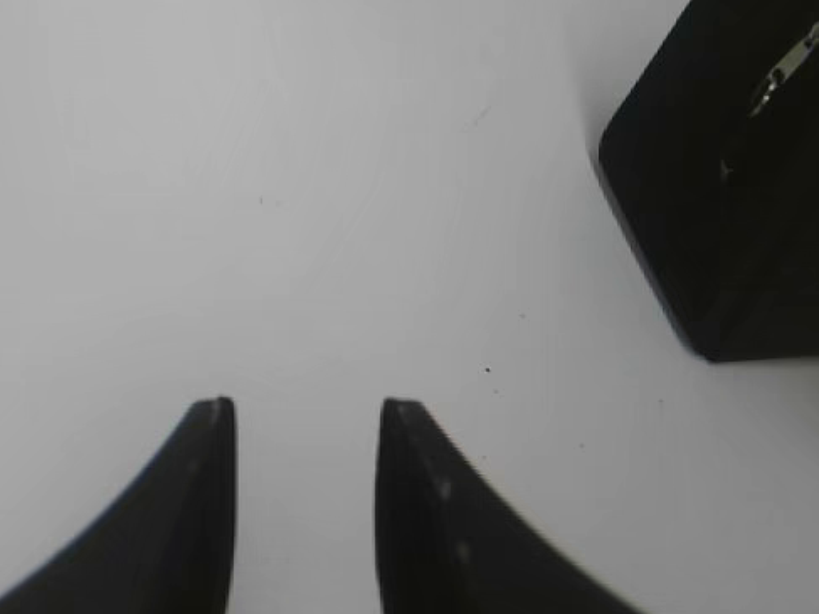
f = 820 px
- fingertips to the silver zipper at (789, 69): 31.9cm
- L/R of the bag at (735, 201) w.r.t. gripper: right
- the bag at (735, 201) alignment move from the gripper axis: right: 19.7cm, down: 4.1cm
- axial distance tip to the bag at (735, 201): 26.1cm
